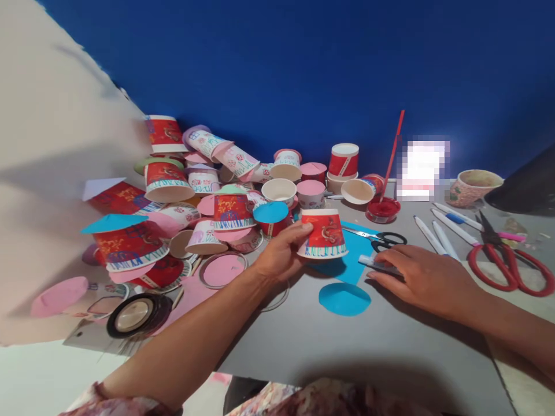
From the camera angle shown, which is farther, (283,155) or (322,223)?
(283,155)

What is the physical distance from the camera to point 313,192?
378 millimetres

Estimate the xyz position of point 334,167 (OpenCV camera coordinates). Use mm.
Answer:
(123, -114, 380)

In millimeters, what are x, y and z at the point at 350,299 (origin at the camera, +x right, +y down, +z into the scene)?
(108, 182, 257)

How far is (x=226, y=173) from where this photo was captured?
464 millimetres

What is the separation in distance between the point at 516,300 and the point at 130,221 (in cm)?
55.2

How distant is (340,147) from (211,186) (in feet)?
0.930

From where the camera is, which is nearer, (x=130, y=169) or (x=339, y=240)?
(x=339, y=240)

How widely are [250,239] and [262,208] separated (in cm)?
8.3

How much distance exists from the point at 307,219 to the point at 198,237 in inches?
8.17

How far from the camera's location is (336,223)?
24.8cm

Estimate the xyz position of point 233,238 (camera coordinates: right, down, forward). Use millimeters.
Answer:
(-72, 68, 326)

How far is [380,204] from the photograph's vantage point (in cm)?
35.8

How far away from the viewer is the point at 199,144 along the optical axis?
1.304 ft

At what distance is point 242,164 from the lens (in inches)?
15.45

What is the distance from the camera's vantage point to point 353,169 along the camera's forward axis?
37.0 cm

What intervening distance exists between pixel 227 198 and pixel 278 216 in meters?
0.093

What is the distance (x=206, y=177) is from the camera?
40.9 centimetres

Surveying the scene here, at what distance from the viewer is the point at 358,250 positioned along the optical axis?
32.2 centimetres

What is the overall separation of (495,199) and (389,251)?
1.050 feet
